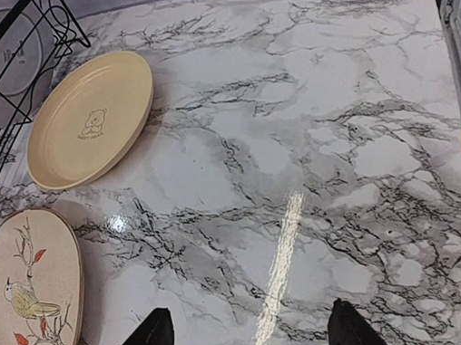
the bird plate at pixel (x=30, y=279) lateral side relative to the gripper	left
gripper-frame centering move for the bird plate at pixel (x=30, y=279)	23.4 cm left / 14.4 cm down
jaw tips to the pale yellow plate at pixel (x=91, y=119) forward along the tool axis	28.8 cm
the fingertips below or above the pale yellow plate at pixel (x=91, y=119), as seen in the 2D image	below
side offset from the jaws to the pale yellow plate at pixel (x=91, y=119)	19.5 cm left
